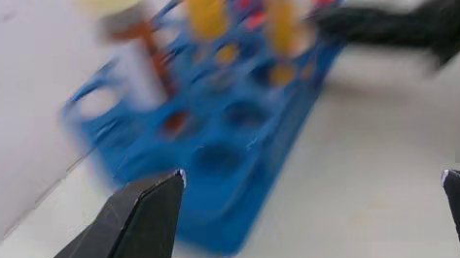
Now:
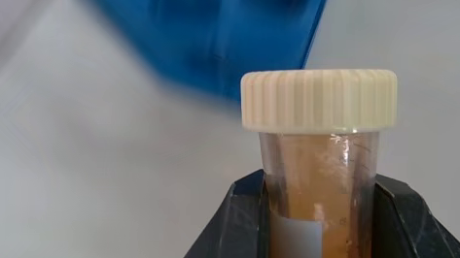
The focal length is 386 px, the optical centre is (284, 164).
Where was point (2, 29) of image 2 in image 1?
[53, 170]
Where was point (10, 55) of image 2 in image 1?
[52, 189]
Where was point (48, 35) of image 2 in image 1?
[82, 174]
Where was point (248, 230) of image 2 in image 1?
on the gripper
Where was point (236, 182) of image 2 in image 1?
on the gripper
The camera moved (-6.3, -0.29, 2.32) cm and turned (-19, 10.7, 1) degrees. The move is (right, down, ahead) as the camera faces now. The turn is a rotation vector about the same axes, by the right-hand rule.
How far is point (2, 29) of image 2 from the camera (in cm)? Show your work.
Match in image 1: (53, 170)
Lens distortion: too large to triangulate
Depth ~ 20.4 cm
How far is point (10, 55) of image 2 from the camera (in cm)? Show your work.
Match in image 1: (52, 189)
Lens distortion: too large to triangulate
Depth ~ 20.0 cm
